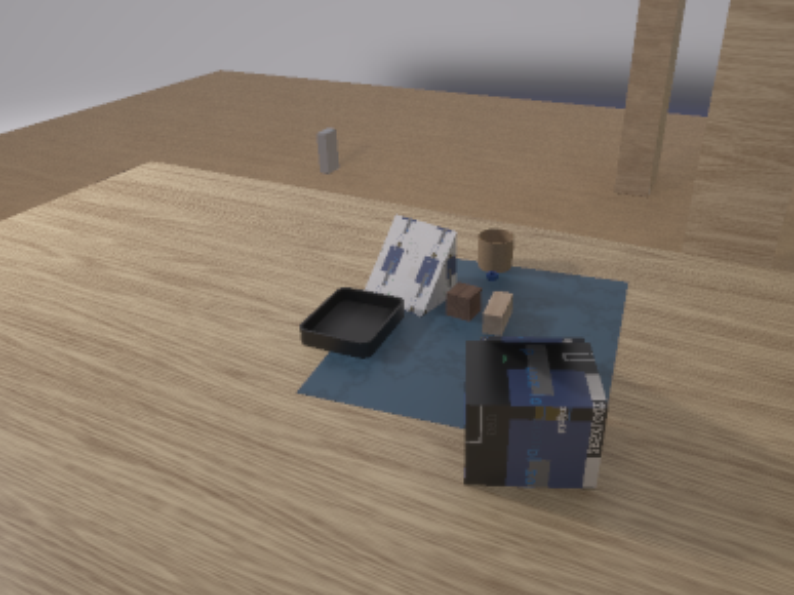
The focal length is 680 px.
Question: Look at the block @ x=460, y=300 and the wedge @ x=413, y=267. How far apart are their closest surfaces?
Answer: roughly 0.021 meters

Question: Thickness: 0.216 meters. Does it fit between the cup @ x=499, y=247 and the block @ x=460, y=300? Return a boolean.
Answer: false

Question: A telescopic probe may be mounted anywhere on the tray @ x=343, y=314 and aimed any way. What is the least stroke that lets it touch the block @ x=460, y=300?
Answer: roughly 0.059 meters

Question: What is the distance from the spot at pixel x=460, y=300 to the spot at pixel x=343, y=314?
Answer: roughly 0.167 meters

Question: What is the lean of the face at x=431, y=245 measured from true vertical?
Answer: roughly 41°

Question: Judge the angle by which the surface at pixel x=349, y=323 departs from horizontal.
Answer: roughly 0°

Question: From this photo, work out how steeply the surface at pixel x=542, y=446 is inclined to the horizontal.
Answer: roughly 90°

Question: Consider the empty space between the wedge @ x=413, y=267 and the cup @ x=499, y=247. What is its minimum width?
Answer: roughly 0.080 meters

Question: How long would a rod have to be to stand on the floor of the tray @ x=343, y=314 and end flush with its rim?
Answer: roughly 0.021 meters

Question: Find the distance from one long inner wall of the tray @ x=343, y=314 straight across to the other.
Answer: roughly 0.099 meters

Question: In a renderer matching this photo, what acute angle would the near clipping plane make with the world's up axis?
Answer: roughly 30°

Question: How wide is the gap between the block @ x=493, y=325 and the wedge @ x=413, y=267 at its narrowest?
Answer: roughly 0.072 meters

